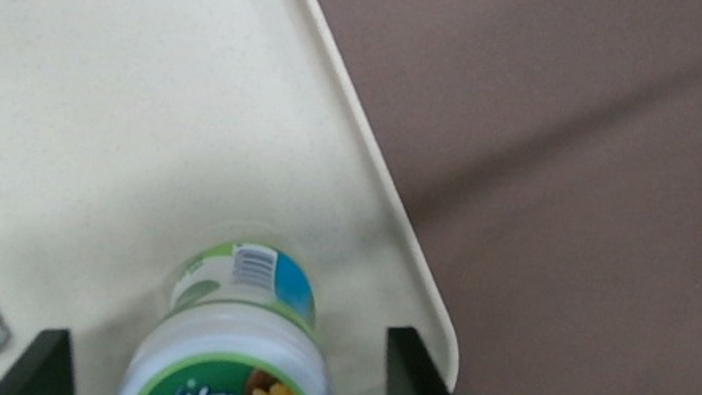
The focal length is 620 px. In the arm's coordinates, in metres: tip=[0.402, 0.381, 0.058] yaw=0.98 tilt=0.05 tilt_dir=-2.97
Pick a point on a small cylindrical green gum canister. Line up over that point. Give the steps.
Small cylindrical green gum canister: pixel (228, 392)
Where the gripper would land: (234, 340)
Error right in the image ~ 0.000 m
Error up in the image ~ -0.006 m
Image right, in the arm's axes = (cos(yaw), sin(yaw)) = (cos(0.98), sin(0.98)) = (0.557, 0.830)
Image up, in the arm's axes = (-sin(yaw), cos(yaw)) = (-0.830, 0.557)
Move = error right * image right + error up * image up = 0.000 * (0.557, 0.830) + (-0.006) * (-0.830, 0.557) = (0.005, -0.003) m
New position = tip + move = (0.402, 0.381) + (0.005, -0.003) = (0.407, 0.378) m
Distance to move = sqrt(0.005**2 + (-0.003)**2) = 0.006 m
Lined up to begin with (within 0.02 m)? 0.006 < 0.02, so yes
